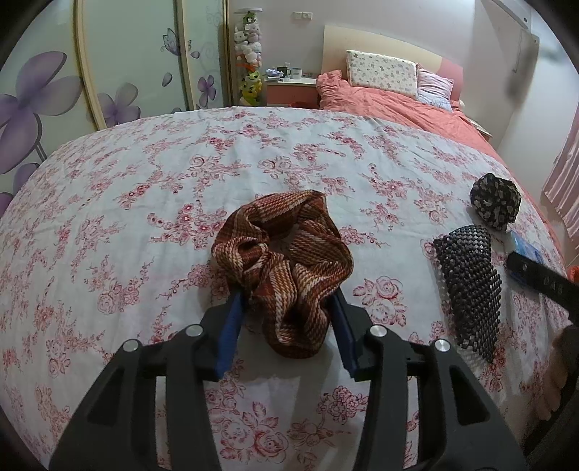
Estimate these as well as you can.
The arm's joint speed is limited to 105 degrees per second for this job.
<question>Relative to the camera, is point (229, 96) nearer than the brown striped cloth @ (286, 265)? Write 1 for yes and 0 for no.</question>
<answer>0</answer>
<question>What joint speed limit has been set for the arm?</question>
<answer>The joint speed limit is 105 degrees per second.</answer>
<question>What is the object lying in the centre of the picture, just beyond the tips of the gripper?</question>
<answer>It is a crumpled brown striped cloth.</answer>
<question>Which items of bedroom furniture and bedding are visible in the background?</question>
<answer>Bed, pillows, nightstand, wardrobe</answer>
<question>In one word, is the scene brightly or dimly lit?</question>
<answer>Brightly</answer>
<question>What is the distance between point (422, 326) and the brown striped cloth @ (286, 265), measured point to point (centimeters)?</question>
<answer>The distance is about 9.5 cm.</answer>
